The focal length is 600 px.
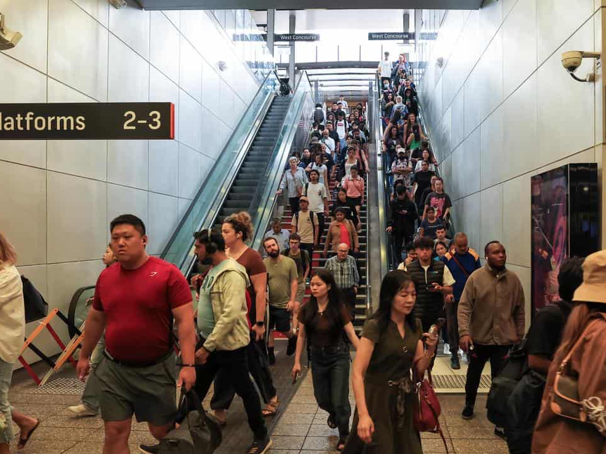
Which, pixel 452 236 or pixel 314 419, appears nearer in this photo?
pixel 314 419

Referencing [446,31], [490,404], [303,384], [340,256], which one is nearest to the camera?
[490,404]

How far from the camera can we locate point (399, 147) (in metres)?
15.5

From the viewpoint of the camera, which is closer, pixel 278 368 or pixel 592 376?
pixel 592 376

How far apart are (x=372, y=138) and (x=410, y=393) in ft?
63.3

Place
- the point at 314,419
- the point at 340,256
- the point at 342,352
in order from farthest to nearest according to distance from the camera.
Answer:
1. the point at 340,256
2. the point at 314,419
3. the point at 342,352

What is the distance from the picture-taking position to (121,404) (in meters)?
3.64

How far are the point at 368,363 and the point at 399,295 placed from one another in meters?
0.43

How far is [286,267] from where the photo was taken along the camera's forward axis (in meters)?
8.47

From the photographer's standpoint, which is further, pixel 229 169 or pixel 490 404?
pixel 229 169

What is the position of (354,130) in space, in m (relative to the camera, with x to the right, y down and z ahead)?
(1.59, -2.97, 18.59)

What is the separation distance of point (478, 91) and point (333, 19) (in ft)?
86.8

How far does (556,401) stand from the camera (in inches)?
96.0

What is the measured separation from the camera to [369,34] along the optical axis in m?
30.1

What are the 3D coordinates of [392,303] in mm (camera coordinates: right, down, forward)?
(526, 448, 3511)

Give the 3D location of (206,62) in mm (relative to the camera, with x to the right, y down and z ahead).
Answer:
(-2367, -4071, 15024)

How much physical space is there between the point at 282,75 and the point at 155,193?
21.3 metres

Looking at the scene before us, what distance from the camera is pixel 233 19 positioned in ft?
58.3

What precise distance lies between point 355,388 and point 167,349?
1220 mm

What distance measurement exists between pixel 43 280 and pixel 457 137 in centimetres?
920

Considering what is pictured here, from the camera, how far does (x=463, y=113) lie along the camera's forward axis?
12.8 meters

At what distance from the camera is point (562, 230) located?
19.2 ft

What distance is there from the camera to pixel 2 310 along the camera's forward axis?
4531 millimetres
